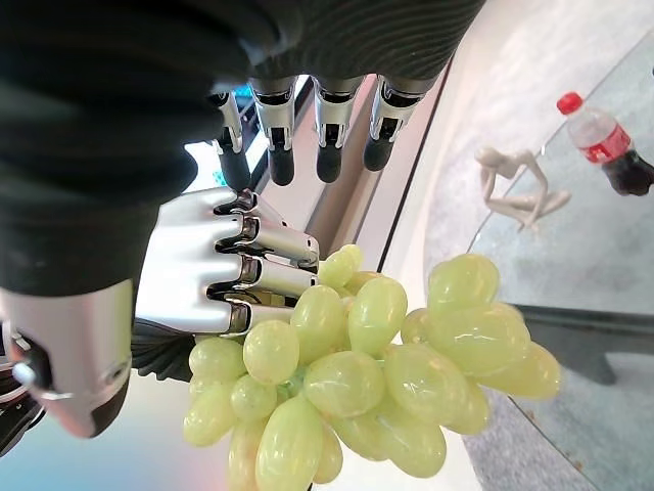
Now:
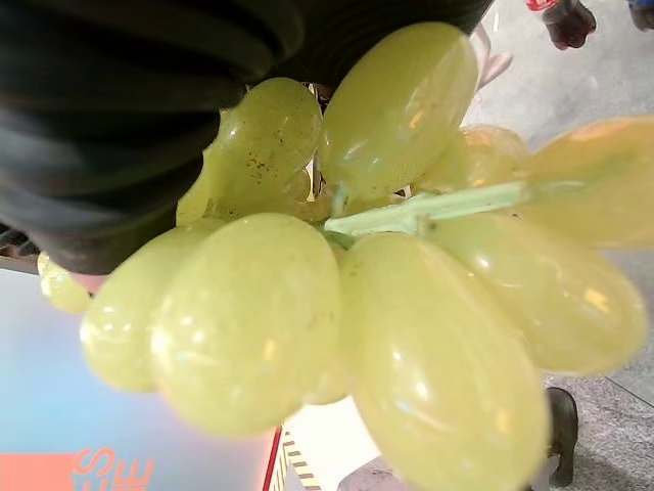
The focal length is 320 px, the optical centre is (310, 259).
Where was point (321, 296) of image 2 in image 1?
out of view
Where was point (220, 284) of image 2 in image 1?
out of view
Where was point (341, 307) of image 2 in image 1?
out of view
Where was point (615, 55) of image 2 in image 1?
out of view
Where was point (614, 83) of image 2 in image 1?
out of view
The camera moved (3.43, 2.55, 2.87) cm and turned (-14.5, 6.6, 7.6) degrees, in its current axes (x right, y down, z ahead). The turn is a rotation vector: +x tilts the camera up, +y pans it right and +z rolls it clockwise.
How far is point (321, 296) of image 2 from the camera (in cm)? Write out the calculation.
Same point in image 1: out of view, so can't triangulate
Estimated depth ≈ 6.3 cm
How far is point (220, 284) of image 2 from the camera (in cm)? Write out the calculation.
Same point in image 1: out of view, so can't triangulate
Estimated depth ≈ 5.5 cm
